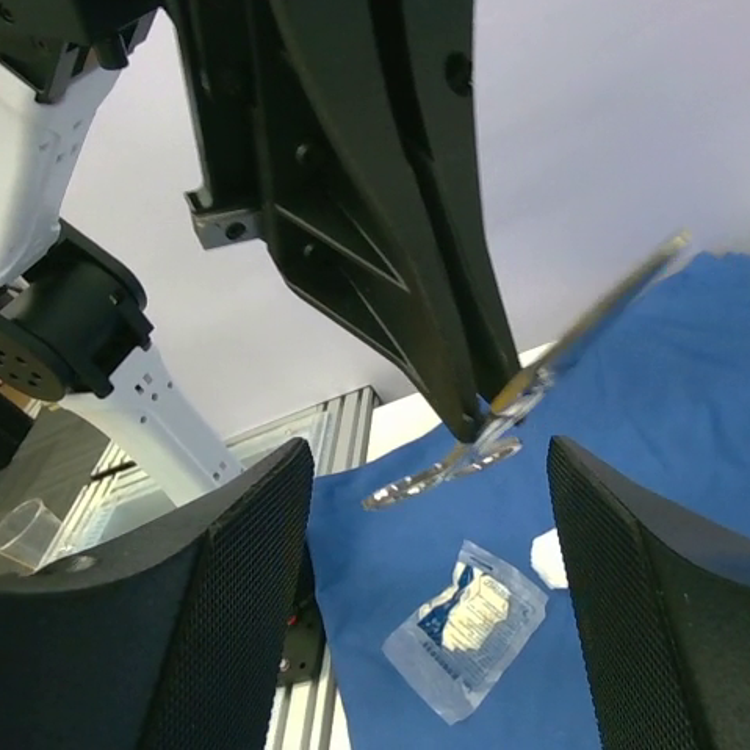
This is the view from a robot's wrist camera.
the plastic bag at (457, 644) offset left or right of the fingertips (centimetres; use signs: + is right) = 2.1
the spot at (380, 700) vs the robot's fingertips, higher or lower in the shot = lower
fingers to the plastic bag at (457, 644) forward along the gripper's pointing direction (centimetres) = 7.5
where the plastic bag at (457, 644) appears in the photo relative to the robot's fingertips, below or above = below
